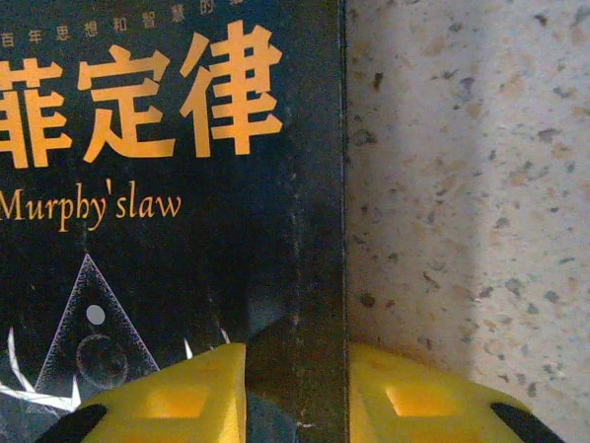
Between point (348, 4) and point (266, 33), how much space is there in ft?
0.065

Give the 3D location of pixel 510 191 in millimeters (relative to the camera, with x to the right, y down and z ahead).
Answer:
(39, -5, 70)

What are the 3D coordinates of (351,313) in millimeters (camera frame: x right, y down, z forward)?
(13, 22, 91)

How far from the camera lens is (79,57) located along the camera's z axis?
0.091 metres

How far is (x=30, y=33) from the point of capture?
0.094 meters

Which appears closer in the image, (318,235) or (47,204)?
(318,235)

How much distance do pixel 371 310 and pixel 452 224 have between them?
0.088ft

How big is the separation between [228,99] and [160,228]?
3.5cm

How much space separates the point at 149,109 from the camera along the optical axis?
0.290 feet

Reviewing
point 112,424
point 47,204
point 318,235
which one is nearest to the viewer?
point 112,424

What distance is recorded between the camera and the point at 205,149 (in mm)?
85

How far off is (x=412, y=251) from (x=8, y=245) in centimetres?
10.7

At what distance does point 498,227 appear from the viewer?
0.072m

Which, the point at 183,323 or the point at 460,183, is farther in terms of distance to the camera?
the point at 183,323

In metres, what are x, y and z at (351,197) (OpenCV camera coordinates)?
(0.013, -0.005, 0.088)

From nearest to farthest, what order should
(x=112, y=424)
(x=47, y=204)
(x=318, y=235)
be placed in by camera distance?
(x=112, y=424), (x=318, y=235), (x=47, y=204)

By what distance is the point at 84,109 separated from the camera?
0.093 meters

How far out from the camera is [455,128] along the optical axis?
0.242 ft

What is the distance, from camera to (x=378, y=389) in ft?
0.224

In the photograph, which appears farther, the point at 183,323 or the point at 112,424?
the point at 183,323

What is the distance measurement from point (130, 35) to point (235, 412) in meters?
0.084

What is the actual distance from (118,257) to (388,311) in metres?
0.067

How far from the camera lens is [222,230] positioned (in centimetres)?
8.7
